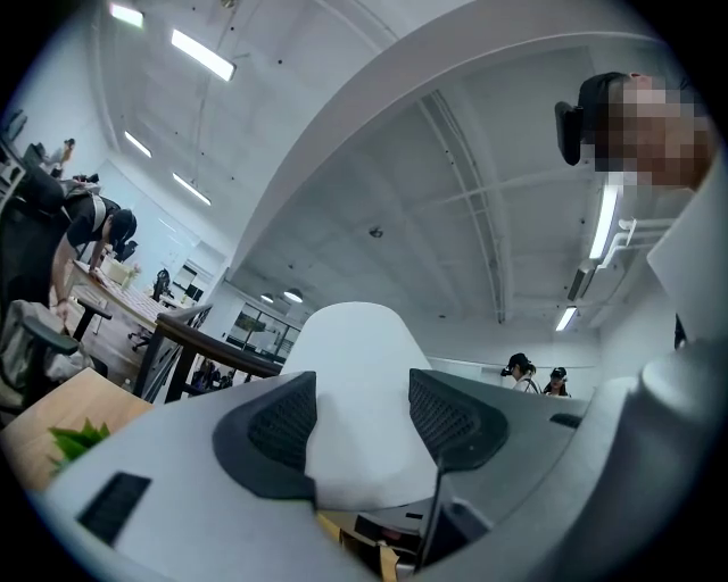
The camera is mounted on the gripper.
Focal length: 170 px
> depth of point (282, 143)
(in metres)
2.330 metres.
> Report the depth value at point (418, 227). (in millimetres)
3079 millimetres.
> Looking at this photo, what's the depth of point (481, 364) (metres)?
4.663 metres.
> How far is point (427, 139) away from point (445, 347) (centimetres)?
583.5 centimetres.
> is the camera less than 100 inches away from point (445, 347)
No.
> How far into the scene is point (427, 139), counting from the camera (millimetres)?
1734 millimetres.
